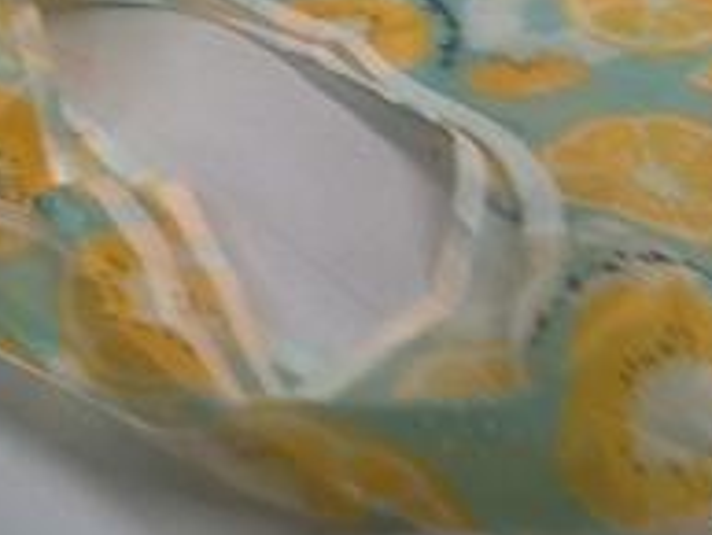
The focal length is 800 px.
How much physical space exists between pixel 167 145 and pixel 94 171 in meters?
0.022

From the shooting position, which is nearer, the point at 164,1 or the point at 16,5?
the point at 16,5

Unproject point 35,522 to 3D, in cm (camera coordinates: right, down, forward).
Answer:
(-6.7, 5.3, 15.8)

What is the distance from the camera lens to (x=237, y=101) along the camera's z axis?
0.226 m

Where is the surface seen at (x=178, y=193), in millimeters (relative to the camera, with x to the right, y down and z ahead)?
(-44, -18, 195)

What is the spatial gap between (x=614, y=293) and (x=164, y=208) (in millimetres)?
105

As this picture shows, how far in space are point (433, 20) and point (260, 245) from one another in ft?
0.300

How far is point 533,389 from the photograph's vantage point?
12.0 centimetres

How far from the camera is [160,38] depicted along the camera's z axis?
0.803ft

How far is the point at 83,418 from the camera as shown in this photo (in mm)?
171

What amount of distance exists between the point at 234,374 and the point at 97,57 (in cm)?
13.2

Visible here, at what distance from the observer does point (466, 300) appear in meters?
0.183

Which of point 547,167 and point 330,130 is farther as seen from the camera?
point 330,130

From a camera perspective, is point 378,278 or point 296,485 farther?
point 378,278

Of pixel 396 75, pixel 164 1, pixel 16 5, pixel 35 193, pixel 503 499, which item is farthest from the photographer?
pixel 164 1

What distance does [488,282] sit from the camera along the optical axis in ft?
0.608

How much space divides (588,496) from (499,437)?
0.050ft

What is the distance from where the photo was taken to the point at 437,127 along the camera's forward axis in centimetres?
21.0

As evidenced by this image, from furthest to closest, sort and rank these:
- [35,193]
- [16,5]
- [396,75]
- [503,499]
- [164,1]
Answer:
[164,1] → [396,75] → [16,5] → [35,193] → [503,499]

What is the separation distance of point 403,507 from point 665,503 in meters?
0.038

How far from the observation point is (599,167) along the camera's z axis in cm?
19.4

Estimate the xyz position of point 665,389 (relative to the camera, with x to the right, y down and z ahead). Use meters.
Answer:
(0.045, 0.018, 0.123)

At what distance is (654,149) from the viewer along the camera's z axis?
199 millimetres
